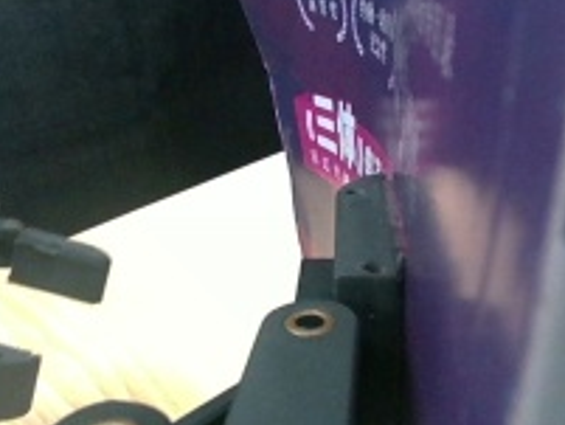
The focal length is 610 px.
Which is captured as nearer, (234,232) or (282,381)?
(282,381)

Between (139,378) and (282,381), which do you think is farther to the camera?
(139,378)

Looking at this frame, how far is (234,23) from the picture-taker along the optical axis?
1.39m

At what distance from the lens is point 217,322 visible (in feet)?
1.38

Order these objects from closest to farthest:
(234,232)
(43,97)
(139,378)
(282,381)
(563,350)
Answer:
1. (563,350)
2. (282,381)
3. (139,378)
4. (234,232)
5. (43,97)

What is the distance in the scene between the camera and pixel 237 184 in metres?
0.60

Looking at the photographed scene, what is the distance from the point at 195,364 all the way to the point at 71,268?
0.13 m

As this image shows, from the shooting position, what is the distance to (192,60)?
53.62 inches

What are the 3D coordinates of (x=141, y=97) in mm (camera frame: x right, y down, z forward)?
(-290, -244, 1325)

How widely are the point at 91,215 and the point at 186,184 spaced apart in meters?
0.23

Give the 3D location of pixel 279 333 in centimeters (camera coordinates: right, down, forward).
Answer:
(0.0, 1.4, 7.5)

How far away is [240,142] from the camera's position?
1.52m

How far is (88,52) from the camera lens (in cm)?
122.8

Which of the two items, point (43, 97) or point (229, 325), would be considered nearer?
point (229, 325)

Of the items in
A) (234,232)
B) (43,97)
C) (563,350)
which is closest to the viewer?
(563,350)

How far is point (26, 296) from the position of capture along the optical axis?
1.555 feet

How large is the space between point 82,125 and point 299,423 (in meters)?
1.29

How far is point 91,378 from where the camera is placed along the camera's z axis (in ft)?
1.27

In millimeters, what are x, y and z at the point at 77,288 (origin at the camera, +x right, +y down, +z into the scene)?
(-89, 33, 285)

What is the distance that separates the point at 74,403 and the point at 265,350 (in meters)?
0.33

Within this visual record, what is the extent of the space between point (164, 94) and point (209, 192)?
818mm

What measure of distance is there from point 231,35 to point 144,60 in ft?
0.70

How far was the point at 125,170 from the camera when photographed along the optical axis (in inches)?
53.80
